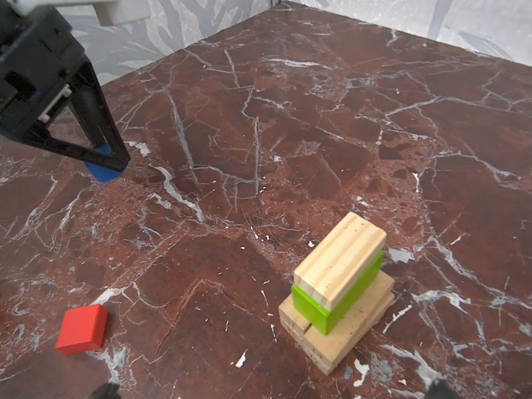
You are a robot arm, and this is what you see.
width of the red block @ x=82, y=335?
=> Approx. 1.3 in
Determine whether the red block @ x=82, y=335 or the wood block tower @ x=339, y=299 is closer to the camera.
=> The wood block tower
